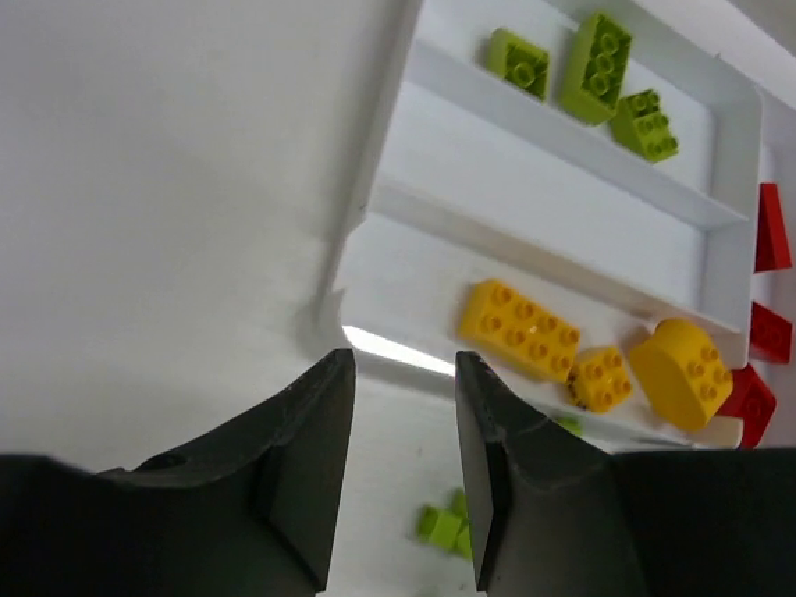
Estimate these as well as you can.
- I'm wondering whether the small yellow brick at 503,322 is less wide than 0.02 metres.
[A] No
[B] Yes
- A
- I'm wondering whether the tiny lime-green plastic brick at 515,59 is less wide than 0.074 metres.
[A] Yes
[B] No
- A
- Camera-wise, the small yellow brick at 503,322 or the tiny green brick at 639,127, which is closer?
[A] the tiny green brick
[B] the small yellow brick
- B
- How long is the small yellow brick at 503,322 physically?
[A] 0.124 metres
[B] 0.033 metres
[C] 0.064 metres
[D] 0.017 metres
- C
